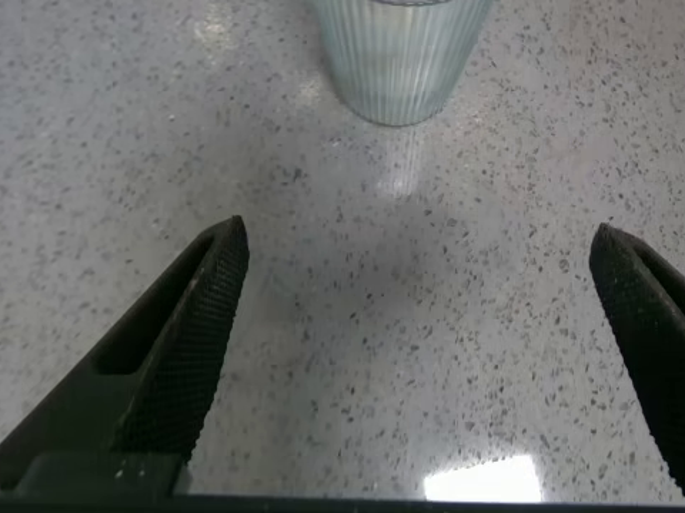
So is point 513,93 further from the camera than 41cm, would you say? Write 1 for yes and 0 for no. 0
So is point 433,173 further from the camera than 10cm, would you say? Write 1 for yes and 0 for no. 1
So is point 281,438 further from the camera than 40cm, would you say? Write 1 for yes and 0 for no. 0
